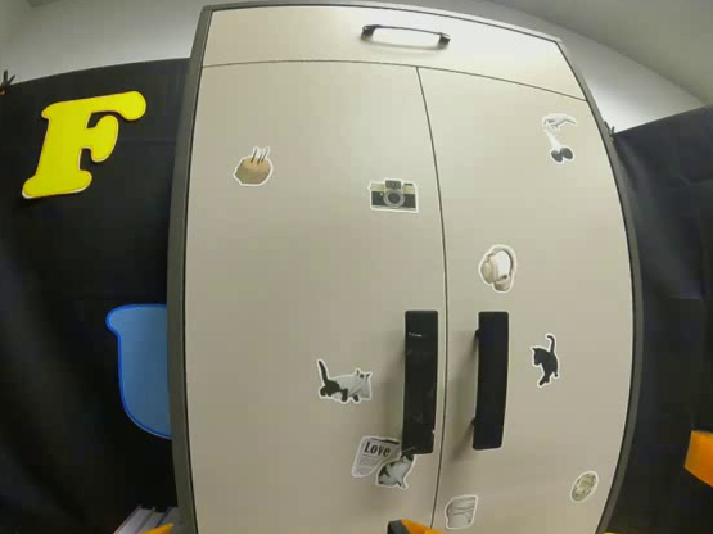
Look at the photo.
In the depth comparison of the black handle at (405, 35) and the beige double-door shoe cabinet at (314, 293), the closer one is the beige double-door shoe cabinet.
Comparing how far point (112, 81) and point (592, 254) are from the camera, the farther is point (112, 81).
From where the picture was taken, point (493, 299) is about 0.39 m away.
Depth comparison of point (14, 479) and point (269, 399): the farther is point (14, 479).
